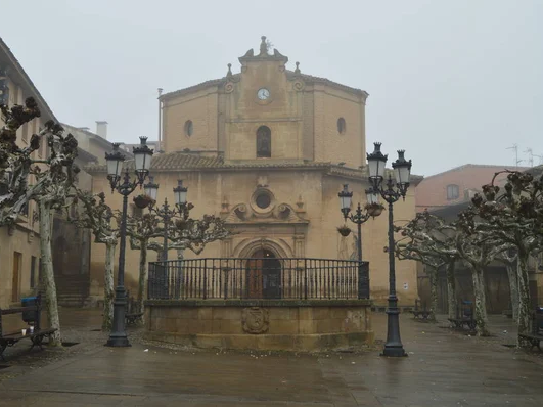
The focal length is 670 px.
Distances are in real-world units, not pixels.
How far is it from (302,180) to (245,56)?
8.45 metres

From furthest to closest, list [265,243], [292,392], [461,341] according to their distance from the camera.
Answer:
[265,243] > [461,341] > [292,392]

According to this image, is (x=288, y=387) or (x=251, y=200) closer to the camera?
(x=288, y=387)

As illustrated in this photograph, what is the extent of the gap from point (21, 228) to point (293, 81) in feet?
58.6

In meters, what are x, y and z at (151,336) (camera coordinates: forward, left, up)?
(16.84, 3.03, -3.38)

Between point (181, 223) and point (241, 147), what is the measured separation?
1776 cm

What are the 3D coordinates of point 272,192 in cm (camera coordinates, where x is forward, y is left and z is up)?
(3863, -6, 62)

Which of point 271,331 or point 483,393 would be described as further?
point 271,331

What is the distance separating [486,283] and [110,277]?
30299mm

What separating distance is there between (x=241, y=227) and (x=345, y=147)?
950cm

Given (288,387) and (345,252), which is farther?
(345,252)

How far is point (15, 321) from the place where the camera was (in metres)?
24.5

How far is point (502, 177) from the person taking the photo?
6347cm

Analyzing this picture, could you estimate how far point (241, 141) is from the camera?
39.8 m

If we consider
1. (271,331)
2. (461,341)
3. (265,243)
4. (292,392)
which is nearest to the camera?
(292,392)

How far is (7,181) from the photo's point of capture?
13.4m

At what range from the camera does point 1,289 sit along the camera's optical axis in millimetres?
30493

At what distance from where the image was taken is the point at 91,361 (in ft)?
41.9

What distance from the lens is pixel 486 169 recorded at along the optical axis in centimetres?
6364

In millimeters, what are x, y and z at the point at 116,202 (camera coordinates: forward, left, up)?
(39874, 9318, 31)

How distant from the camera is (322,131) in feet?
137

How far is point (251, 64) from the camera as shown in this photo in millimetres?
40430

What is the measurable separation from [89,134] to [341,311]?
4154 centimetres
